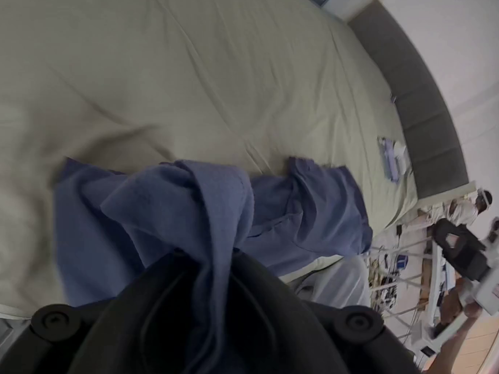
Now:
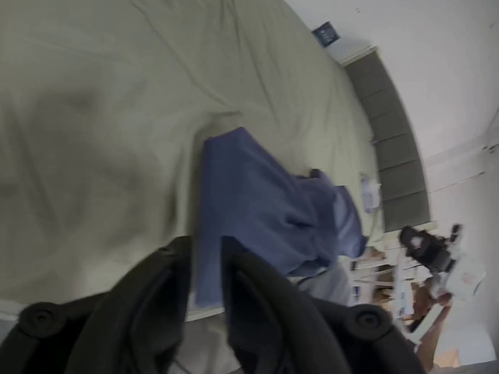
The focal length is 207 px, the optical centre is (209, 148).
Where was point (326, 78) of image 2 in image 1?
[318, 38]
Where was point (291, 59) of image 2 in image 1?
[257, 28]
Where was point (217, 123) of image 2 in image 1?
[114, 147]
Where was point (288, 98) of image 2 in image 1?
[245, 79]
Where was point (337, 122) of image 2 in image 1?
[338, 88]
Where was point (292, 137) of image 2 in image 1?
[250, 129]
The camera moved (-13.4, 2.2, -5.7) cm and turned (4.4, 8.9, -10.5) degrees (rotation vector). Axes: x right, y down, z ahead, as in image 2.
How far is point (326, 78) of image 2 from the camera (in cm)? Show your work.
Same point in image 1: (318, 38)
Lens distortion: too large to triangulate
Depth ≈ 71.1 cm
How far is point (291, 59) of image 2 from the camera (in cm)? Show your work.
Same point in image 1: (257, 28)
Lens distortion: too large to triangulate
Depth ≈ 49.0 cm
